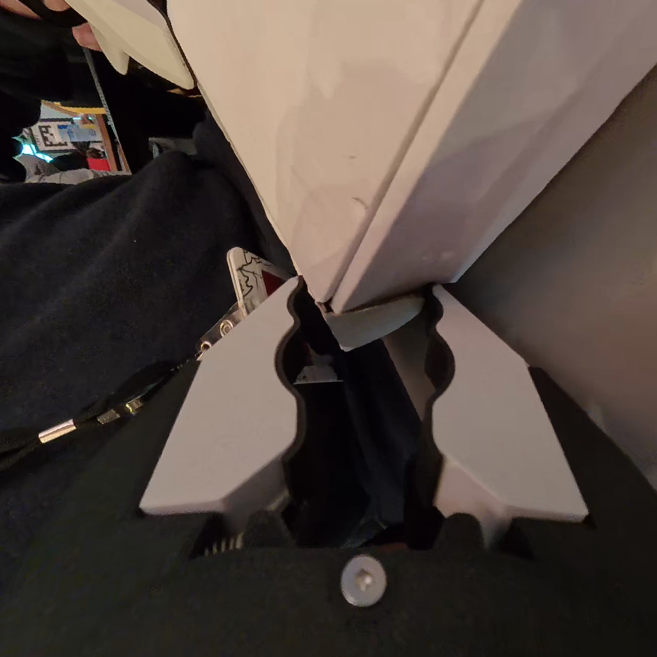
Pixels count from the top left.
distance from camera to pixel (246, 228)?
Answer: 254 millimeters or so.
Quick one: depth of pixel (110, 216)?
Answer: About 248 millimeters from the camera.
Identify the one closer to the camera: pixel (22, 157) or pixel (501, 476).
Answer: Pixel (501, 476) is in front.
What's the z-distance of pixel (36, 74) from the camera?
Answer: It's 333 millimeters away.
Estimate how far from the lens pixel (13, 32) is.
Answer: I'd say 272 millimeters.
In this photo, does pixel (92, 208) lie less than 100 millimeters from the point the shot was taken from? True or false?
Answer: False
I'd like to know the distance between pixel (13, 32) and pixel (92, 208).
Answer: Approximately 139 millimeters.
